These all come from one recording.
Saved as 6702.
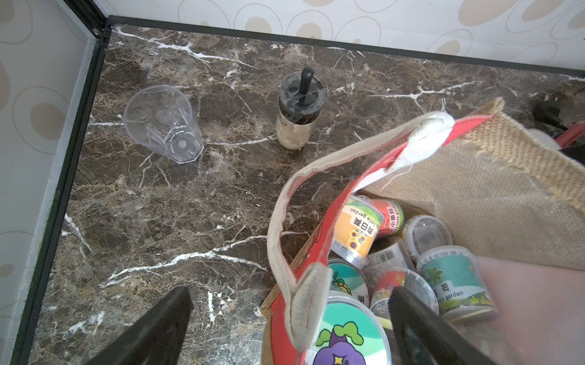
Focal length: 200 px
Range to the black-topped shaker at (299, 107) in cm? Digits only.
26.8
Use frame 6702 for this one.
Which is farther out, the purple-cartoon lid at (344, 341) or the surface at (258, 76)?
surface at (258, 76)
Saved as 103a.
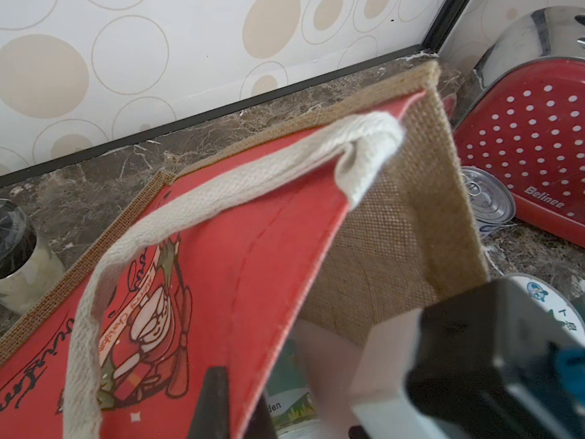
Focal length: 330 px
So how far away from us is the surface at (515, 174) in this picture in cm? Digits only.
48.2
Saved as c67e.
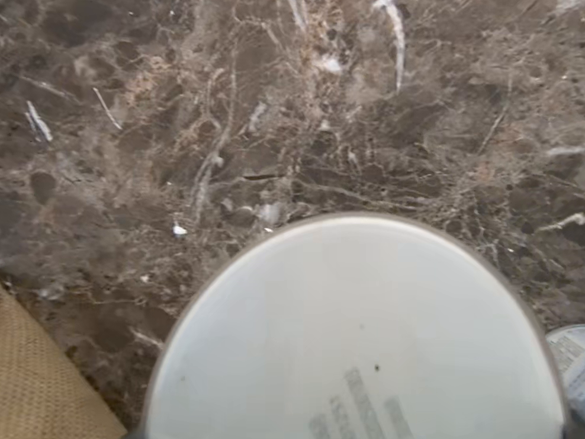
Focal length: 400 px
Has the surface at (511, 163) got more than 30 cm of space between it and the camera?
No
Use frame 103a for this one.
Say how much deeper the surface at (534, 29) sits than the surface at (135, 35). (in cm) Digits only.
7.2
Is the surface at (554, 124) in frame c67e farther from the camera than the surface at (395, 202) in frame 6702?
No
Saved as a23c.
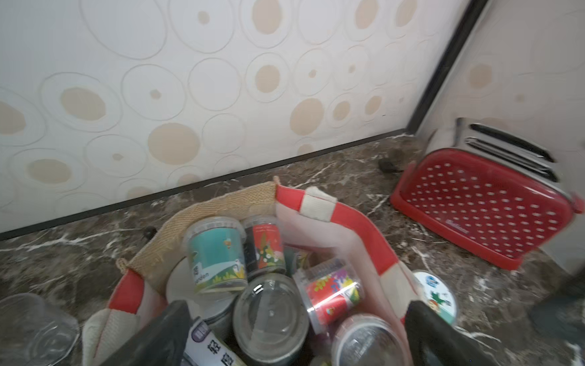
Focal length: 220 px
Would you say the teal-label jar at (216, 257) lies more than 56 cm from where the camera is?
No
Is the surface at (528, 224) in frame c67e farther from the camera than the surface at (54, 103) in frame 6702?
No
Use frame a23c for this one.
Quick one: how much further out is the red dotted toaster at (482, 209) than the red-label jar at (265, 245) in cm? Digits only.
14.0
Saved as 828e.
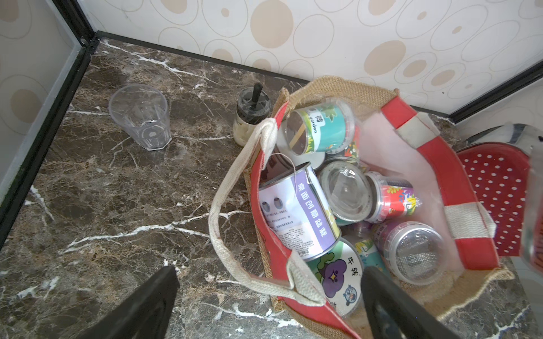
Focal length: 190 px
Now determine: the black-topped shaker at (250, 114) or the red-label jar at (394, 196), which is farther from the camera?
black-topped shaker
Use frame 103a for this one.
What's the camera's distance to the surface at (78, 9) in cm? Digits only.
31.7
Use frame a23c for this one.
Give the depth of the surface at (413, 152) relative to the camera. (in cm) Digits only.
69.8
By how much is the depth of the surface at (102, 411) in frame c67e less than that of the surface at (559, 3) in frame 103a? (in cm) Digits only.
40.3
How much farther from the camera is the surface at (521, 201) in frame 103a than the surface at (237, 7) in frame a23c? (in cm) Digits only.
11.0
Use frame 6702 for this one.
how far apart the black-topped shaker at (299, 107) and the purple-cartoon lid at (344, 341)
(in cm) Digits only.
23.6
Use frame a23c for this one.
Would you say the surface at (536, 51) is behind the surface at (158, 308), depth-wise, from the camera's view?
Yes
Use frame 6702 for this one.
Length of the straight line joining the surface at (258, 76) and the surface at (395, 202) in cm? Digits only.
32.6
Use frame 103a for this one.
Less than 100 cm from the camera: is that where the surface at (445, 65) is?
Yes
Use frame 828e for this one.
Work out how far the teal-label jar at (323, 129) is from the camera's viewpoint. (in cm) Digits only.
22.4
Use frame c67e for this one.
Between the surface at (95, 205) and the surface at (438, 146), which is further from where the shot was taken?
surface at (95, 205)
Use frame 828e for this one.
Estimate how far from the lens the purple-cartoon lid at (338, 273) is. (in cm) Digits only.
21.4
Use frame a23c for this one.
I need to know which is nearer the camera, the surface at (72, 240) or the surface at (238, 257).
surface at (238, 257)
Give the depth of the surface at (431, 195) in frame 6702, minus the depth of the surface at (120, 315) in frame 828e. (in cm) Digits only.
20.9
